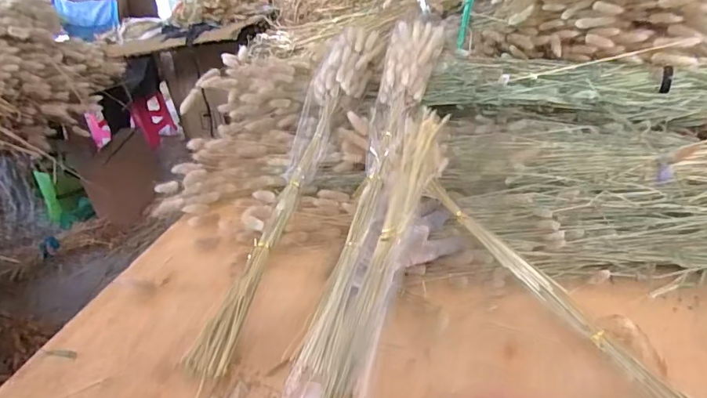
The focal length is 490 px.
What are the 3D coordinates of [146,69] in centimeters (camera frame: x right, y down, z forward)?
(-94.1, -58.9, 223.8)

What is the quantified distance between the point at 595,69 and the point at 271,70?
0.563 metres

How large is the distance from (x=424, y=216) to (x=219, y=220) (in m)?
0.309

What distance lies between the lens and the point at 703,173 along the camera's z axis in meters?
0.675

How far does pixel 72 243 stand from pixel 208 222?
1.220 metres

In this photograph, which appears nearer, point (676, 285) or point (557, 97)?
point (676, 285)

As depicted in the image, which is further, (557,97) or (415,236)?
(557,97)

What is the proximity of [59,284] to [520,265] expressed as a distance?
1.573m

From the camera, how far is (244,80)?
0.954m

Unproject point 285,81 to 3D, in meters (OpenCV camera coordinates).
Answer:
(-0.121, -0.211, 0.881)

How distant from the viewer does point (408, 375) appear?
1.654 ft

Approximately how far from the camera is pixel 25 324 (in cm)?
125.0

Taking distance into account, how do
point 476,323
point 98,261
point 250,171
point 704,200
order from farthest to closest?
point 98,261, point 250,171, point 704,200, point 476,323

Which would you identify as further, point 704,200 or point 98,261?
point 98,261

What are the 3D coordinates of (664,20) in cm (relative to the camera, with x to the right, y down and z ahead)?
(51.0, -29.2, 80.9)

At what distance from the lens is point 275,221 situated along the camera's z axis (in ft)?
2.067

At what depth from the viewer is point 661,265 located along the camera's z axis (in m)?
0.566

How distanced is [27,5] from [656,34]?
1.465 meters

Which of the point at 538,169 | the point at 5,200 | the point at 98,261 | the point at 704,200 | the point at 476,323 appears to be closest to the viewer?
the point at 476,323

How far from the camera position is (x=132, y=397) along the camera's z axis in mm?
511

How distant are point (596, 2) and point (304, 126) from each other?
526 millimetres

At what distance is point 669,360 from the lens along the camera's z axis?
49.8 centimetres

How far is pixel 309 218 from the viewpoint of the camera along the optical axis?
0.716m
